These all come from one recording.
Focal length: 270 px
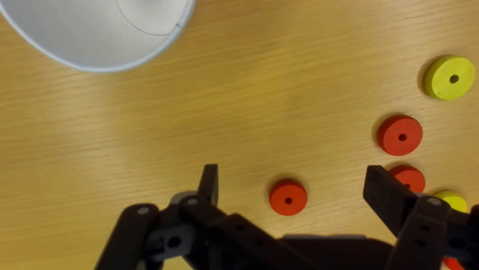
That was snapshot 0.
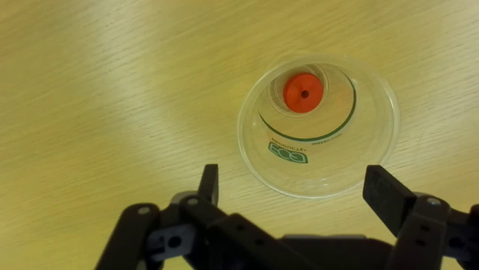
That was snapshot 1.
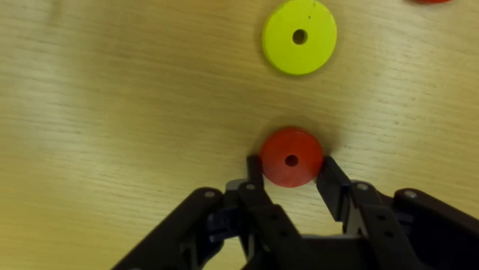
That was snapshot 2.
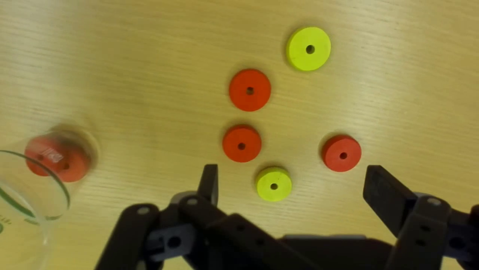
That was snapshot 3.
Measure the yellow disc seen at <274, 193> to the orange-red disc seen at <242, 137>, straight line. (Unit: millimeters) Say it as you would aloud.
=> seventy millimetres
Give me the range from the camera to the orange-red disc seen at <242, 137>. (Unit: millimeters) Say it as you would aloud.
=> two hundred fifty-six millimetres
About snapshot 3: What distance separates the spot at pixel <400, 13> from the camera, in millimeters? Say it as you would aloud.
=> two hundred thirty millimetres
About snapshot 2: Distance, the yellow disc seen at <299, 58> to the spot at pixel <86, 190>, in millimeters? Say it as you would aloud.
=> one hundred fifty-eight millimetres
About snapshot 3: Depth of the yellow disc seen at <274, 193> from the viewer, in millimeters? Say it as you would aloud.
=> two hundred eighty-one millimetres
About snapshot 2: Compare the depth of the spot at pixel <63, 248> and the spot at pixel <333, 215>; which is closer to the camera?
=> the spot at pixel <333, 215>
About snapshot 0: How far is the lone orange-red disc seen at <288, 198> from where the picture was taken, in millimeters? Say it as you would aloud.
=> two hundred seventy-one millimetres
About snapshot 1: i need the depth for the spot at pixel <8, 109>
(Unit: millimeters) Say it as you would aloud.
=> two hundred ninety-seven millimetres
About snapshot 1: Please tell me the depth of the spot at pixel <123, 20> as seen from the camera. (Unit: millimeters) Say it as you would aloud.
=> two hundred forty-seven millimetres
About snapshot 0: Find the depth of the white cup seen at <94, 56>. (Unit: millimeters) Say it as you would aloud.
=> one hundred thirty-six millimetres
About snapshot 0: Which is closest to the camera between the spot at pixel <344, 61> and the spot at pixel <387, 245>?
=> the spot at pixel <387, 245>
